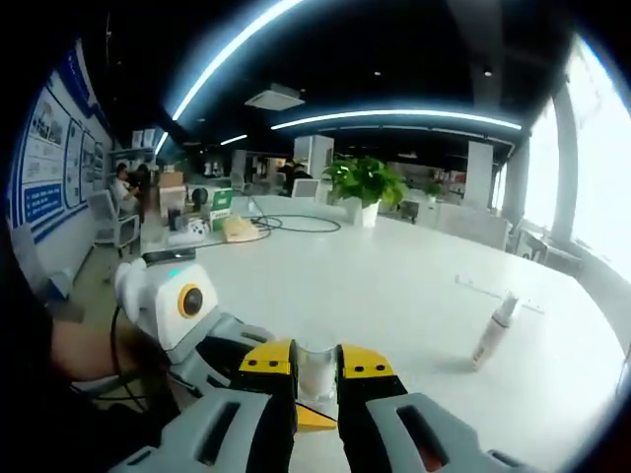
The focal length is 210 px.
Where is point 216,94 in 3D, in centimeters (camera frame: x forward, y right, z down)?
(275.8, -201.1, -279.1)

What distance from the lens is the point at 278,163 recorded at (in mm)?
4981

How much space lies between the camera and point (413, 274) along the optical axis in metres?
0.49

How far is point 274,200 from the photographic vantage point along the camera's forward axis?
152.9cm

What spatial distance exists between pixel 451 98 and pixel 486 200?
2696 mm

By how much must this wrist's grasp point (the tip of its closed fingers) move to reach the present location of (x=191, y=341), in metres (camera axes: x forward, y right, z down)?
(0.002, -0.117, 0.023)

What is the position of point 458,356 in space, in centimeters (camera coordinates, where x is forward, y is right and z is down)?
(22.4, 19.3, 16.2)

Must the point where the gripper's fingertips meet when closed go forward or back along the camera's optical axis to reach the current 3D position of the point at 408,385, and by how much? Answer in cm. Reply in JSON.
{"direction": "forward", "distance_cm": 6.1}

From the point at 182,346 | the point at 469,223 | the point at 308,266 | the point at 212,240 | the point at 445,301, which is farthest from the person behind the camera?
the point at 469,223

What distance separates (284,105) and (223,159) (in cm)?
226.3

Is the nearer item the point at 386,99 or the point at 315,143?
the point at 386,99

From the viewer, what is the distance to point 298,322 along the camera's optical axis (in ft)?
0.96

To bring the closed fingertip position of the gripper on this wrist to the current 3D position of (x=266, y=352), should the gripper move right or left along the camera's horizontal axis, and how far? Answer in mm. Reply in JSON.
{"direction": "left", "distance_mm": 38}

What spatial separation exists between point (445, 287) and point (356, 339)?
11.54 inches

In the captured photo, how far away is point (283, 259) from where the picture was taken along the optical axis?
20.17 inches

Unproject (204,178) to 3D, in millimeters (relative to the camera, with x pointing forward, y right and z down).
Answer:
(4568, -3086, -1679)

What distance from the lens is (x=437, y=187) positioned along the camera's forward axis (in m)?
4.24

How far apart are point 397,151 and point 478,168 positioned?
210.3 centimetres

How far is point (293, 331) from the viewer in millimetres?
273

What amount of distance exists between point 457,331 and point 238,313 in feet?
1.18

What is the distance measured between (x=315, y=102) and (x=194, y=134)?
10.512ft

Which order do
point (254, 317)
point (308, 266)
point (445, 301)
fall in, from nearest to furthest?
point (254, 317), point (445, 301), point (308, 266)

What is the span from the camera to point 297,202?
1519mm

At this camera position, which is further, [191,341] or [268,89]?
[268,89]

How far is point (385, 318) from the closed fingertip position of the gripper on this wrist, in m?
0.22

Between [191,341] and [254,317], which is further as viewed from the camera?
[254,317]

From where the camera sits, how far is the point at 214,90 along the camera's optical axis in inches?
102.54
